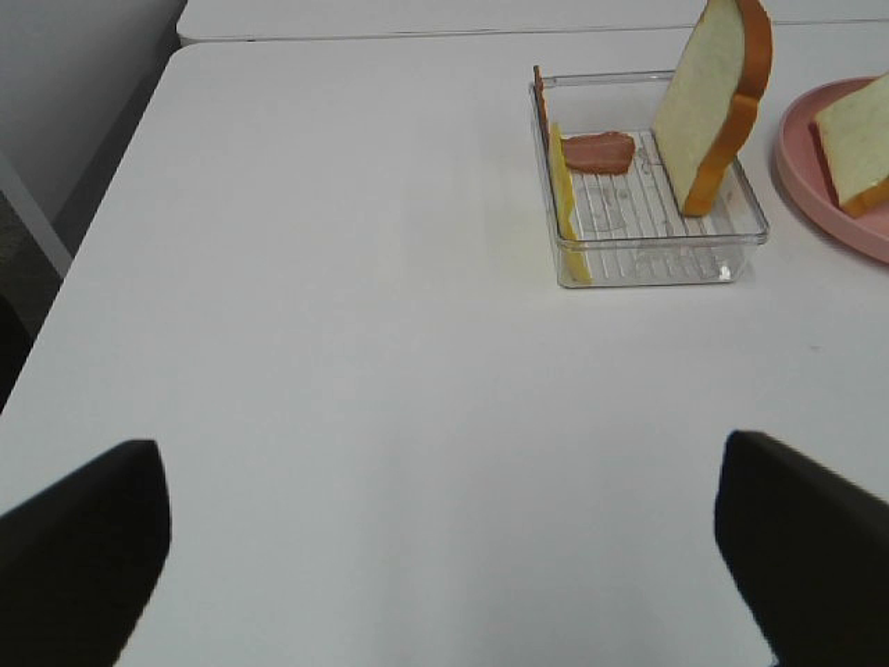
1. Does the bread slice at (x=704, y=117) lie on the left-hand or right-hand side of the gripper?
right
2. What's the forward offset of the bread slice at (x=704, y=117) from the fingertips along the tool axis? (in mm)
387
